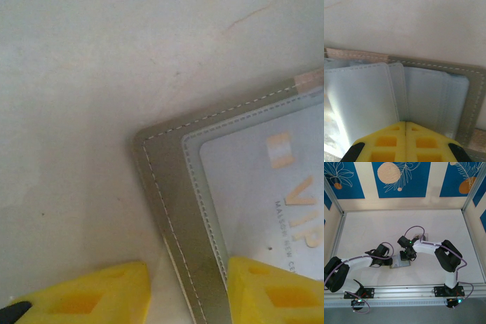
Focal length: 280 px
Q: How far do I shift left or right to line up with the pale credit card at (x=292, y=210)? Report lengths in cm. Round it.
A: The horizontal offset in the image from the tool tip to the pale credit card at (x=292, y=210) is 4 centimetres right.
